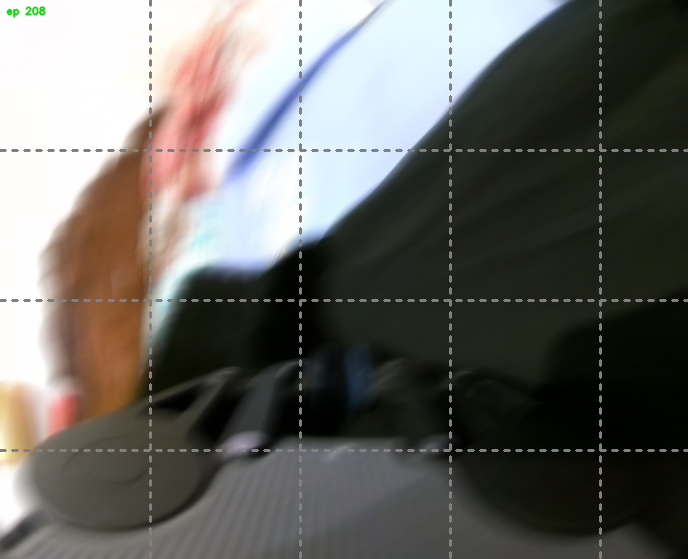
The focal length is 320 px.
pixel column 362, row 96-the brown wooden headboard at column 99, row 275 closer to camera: pixel column 362, row 96
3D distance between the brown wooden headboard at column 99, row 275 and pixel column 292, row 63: 930 millimetres
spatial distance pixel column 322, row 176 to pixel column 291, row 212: 67 millimetres
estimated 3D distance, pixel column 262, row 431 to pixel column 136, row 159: 1418 millimetres
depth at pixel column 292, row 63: 445 millimetres
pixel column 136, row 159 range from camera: 1086 millimetres
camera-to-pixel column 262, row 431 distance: 61 millimetres
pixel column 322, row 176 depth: 320 millimetres
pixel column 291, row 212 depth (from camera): 368 millimetres
